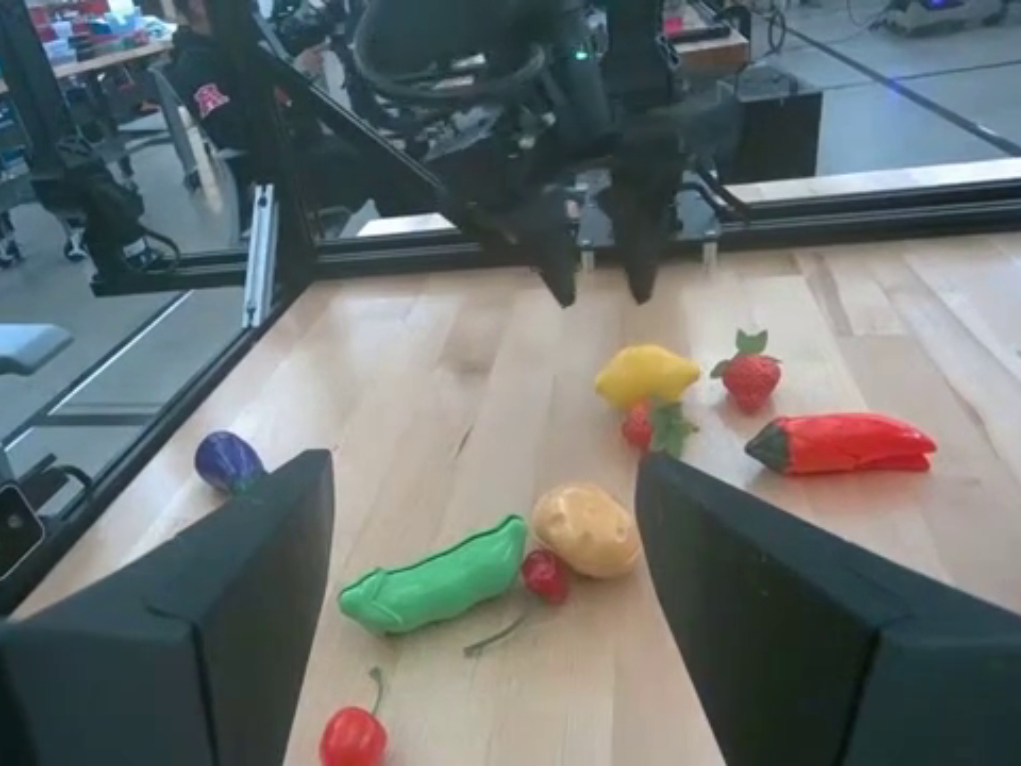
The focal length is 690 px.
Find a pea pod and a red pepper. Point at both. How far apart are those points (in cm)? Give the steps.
Pea pod: pixel (407, 596), depth ≈ 31.3 cm
Red pepper: pixel (849, 439), depth ≈ 35.2 cm
Difference across the image ≈ 23.7 cm
Depth difference = 35.2 − 31.3 = 3.9 cm
Straight-line distance = √(difference across the image² + depth difference²) = √(23.7² + 3.9²) = 24.0 cm
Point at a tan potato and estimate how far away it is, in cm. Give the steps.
Pixel: (586, 530)
Edges: (546, 492), (630, 567)
Apparent size = √((630 − 546)² + (567 − 492)²) = 113 px
Actual size ≈ 5.3 cm
Depth = focal length × actual size ÷ apparent size = 690 × 5.3 ÷ 113 = 32.4 cm
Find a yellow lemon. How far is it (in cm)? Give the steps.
Pixel: (647, 373)
Edges: (597, 383), (695, 365)
Apparent size = √((695 − 597)² + (383 − 365)²) = 100 px
Actual size ≈ 5.9 cm
Depth = focal length × actual size ÷ apparent size = 690 × 5.9 ÷ 100 = 40.7 cm
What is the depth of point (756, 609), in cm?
7.3
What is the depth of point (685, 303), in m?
0.558
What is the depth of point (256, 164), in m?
0.705
